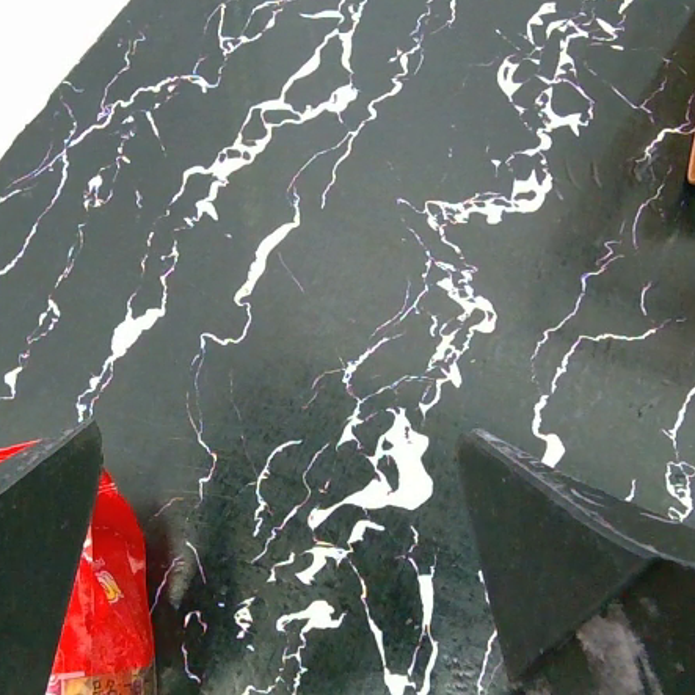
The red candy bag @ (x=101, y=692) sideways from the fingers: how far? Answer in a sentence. To be in line with the red candy bag @ (x=101, y=692), the fingertips should slide 4.7 cm left.
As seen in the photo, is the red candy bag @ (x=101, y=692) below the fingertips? Yes.
